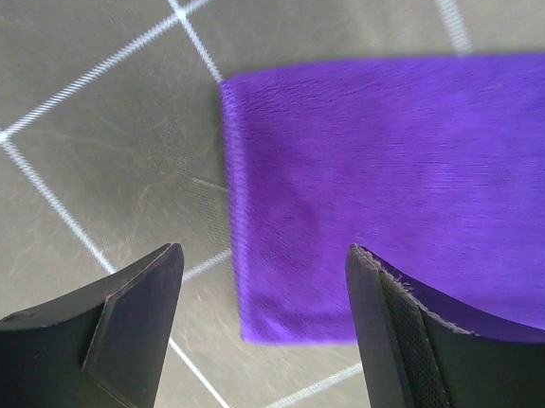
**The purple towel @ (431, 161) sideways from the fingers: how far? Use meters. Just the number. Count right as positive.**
0.082

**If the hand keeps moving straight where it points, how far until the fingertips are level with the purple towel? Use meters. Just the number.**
0.053

